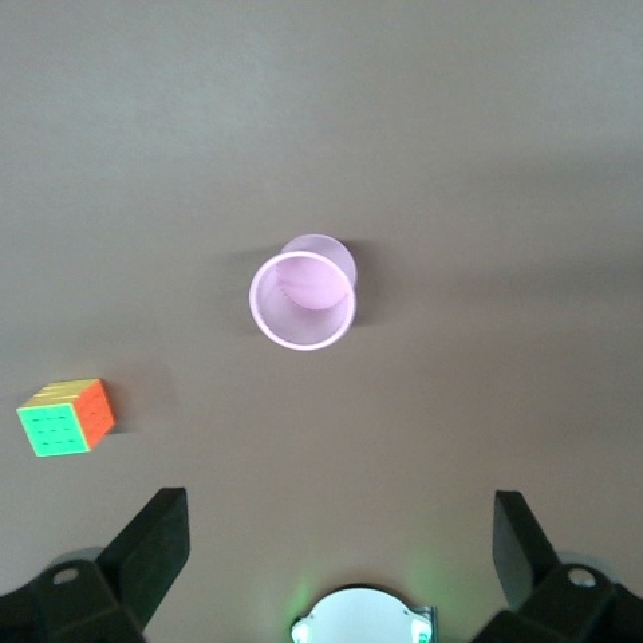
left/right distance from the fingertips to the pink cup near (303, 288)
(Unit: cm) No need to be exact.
left 6 cm
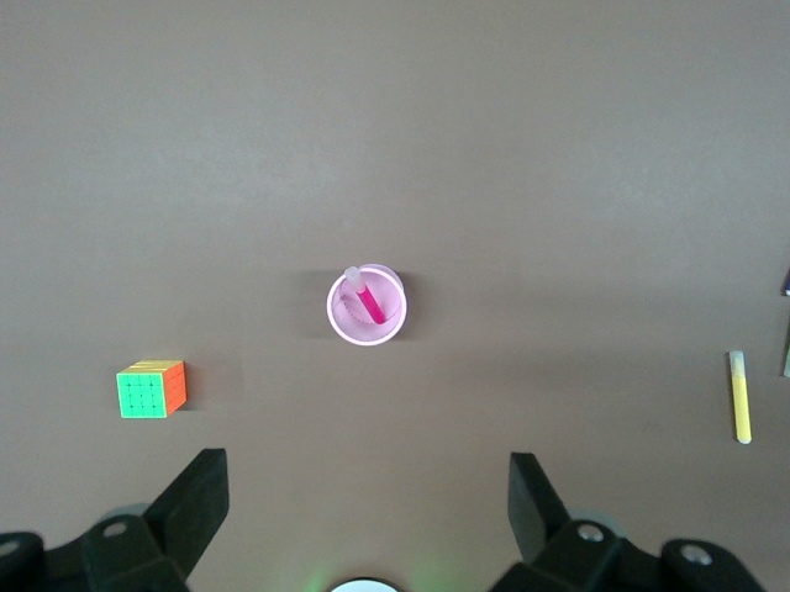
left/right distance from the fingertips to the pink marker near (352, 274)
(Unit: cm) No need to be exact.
left 4 cm
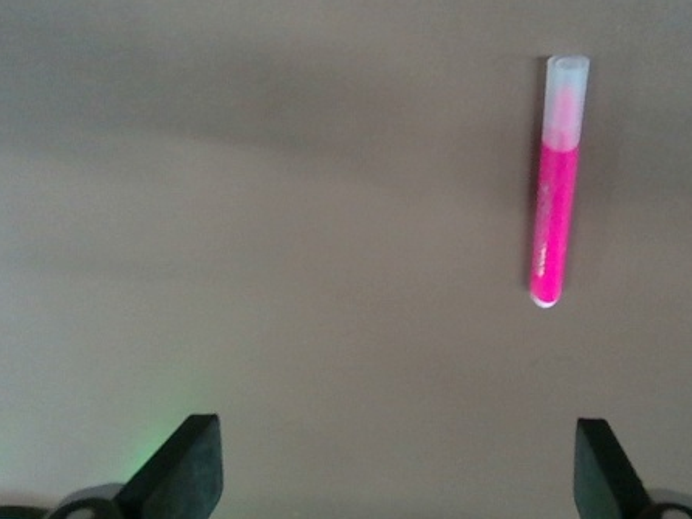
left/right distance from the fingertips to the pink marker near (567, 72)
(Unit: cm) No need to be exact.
right 6 cm
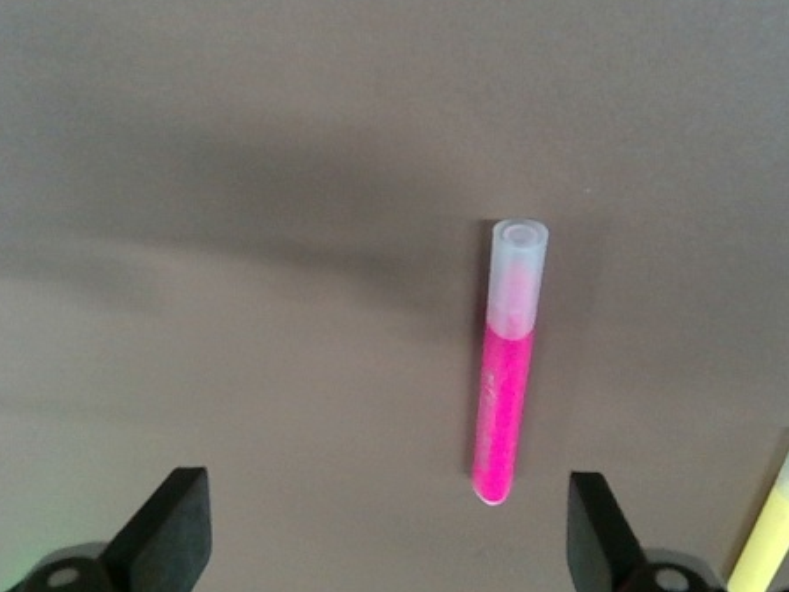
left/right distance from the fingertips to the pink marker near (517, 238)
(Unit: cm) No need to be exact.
right 4 cm
